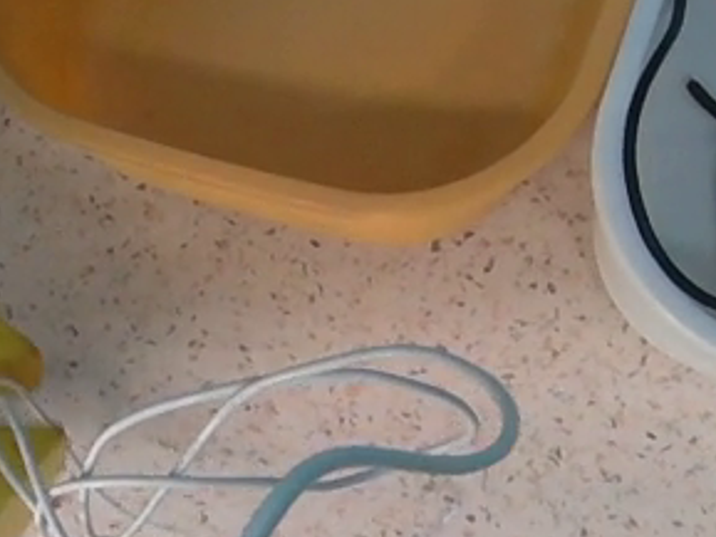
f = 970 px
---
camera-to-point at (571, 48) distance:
29 centimetres
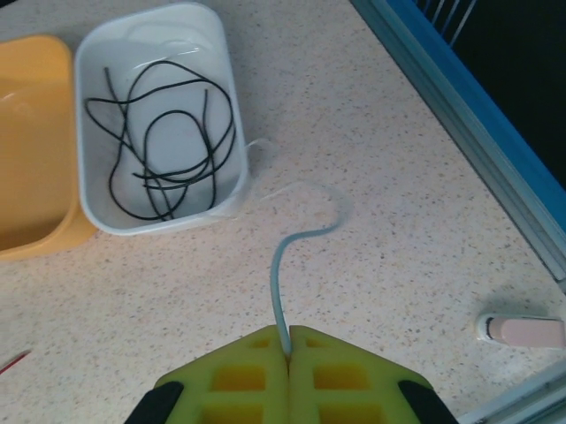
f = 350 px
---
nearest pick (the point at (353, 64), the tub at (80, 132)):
The tub at (80, 132)
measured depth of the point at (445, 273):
34 centimetres
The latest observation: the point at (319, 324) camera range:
34 centimetres
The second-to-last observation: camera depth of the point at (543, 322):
28 centimetres
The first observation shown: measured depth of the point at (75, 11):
30 centimetres
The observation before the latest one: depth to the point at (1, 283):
29 centimetres
